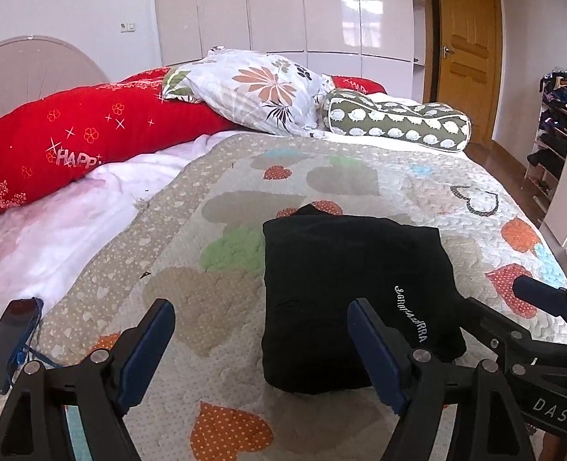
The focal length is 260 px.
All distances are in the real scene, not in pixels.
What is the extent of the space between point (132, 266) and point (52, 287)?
0.14 m

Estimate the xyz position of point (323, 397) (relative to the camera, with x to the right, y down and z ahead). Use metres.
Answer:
(0.034, 0.131, 0.177)

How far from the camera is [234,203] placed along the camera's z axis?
1.307 feet

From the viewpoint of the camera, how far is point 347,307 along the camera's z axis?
7.56 inches

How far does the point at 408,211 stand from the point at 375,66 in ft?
6.22

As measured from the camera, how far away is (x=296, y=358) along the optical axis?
15.8cm

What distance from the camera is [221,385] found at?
18.6 centimetres

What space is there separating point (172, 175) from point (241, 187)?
159mm

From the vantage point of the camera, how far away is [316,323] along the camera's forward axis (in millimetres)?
176

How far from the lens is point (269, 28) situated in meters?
1.64

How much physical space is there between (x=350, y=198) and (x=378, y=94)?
957 millimetres

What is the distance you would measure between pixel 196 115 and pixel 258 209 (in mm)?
405

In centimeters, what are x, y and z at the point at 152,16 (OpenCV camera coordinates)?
(-110.4, -191.1, 153.6)

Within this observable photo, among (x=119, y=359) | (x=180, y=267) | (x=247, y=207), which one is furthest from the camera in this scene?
(x=247, y=207)

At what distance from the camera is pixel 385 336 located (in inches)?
3.38

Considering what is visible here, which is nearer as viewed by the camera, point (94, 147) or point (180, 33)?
point (94, 147)

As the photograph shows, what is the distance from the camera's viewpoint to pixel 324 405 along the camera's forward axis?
17.2cm

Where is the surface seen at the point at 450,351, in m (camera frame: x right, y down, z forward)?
(0.148, 0.104, 0.180)

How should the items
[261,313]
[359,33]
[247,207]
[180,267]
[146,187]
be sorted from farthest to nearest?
[359,33], [146,187], [247,207], [180,267], [261,313]

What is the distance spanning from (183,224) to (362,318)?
31.7cm

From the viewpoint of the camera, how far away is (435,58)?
1.94 meters

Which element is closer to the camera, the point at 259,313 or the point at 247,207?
the point at 259,313

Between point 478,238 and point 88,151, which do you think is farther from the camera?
point 88,151
